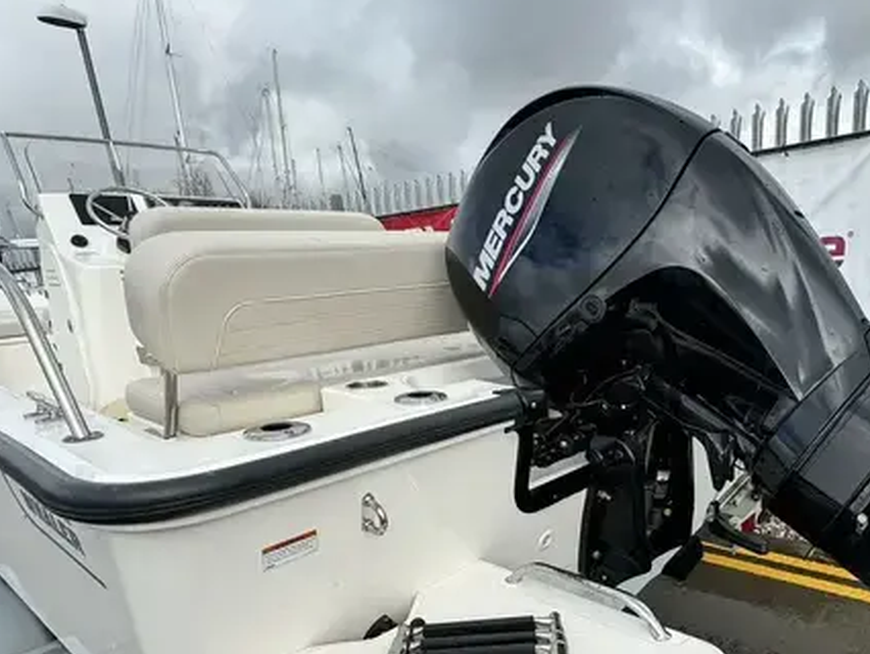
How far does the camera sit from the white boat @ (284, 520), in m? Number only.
2.4
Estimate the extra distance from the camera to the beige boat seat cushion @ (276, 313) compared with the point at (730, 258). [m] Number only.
0.5
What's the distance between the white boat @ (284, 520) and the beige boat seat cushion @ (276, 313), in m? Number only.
0.6
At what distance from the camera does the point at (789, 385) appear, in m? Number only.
2.0
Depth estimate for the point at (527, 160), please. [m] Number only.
2.3
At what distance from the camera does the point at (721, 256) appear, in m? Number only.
2.1
